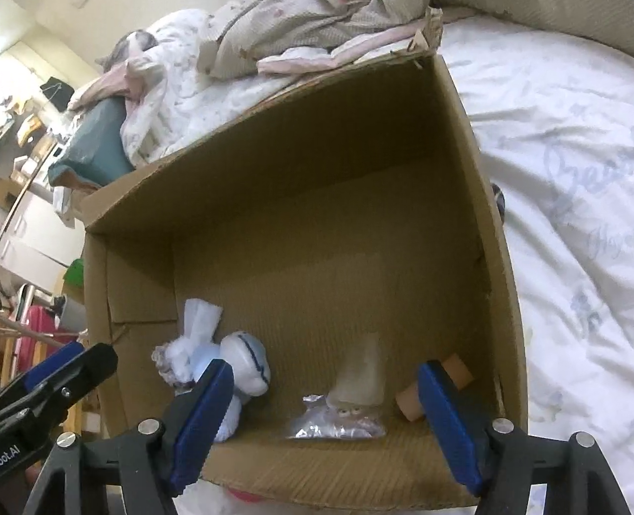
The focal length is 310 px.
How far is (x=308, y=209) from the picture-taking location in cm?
23.5

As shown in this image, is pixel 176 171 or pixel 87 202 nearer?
pixel 176 171

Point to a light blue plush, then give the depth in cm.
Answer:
(243, 369), 18.2 cm

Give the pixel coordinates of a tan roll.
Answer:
(457,372)

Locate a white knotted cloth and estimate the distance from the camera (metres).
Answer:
[193, 333], 0.243 metres

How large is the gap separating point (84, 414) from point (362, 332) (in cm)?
160.6

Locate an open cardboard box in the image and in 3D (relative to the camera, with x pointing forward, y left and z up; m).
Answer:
[484,219], at (0.099, -0.060, 0.015)

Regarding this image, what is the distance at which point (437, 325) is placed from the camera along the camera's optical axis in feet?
0.606

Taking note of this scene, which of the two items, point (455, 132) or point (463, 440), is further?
point (455, 132)

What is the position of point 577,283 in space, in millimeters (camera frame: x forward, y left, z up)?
(161, -185, -14)

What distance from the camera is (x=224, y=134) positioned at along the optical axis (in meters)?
0.146

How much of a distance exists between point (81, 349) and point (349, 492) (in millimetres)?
215

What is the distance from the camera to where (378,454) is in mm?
140

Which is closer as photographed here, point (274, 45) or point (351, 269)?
point (351, 269)

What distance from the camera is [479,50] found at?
1.041 ft

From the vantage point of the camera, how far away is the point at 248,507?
0.190m

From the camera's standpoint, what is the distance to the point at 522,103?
23.4 centimetres

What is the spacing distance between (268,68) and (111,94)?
0.384 metres

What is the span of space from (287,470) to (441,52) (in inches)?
20.22

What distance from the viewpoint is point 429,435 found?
14.9cm

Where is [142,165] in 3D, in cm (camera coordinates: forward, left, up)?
(57.7, 38.3, 21.0)
